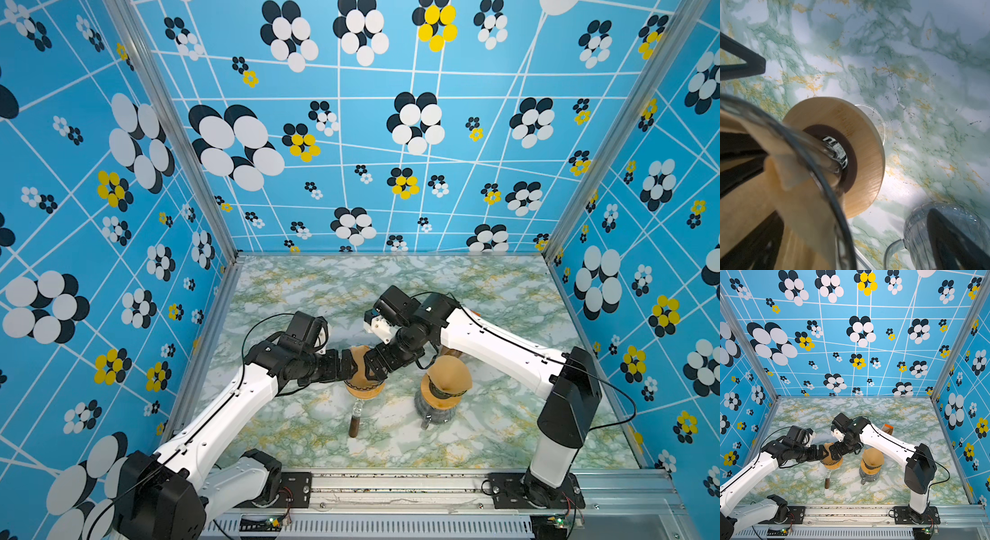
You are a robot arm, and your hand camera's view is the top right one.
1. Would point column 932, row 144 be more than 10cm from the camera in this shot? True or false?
True
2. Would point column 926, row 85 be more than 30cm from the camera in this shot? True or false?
False
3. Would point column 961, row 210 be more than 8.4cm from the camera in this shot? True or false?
True
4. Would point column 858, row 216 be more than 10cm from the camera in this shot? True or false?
True
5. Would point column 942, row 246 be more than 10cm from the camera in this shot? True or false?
False
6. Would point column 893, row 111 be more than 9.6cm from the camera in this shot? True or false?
True
